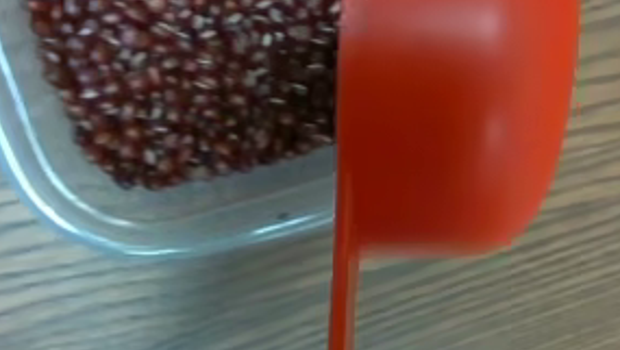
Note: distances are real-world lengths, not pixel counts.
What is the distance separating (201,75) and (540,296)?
169mm

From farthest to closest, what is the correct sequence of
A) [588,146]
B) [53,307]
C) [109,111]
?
[588,146]
[53,307]
[109,111]

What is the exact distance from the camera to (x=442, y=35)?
0.293 feet

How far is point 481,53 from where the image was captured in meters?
0.089

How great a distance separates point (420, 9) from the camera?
0.294 ft

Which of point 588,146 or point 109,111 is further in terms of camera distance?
point 588,146

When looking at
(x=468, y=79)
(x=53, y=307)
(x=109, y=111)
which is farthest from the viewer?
(x=53, y=307)

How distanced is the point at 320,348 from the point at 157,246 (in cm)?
11.0

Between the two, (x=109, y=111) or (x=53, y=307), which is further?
(x=53, y=307)

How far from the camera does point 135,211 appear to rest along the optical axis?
8.62 inches

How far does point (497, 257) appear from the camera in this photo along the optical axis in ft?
0.944

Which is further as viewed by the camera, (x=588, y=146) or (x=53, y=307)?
(x=588, y=146)

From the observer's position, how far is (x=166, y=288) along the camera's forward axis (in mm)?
270

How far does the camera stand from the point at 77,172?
8.13 inches

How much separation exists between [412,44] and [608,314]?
0.827ft

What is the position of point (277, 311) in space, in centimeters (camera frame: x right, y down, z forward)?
(-1.2, 5.4, 27.7)

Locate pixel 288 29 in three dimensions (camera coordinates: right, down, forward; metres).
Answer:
(-0.006, -0.047, 0.233)

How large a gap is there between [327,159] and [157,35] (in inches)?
2.62

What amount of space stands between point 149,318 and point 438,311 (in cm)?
11.5

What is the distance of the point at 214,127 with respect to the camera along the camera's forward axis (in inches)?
9.03

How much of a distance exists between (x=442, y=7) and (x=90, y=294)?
0.213 meters

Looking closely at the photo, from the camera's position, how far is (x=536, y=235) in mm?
289

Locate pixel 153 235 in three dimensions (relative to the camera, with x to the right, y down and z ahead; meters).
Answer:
(-0.042, 0.017, 0.196)
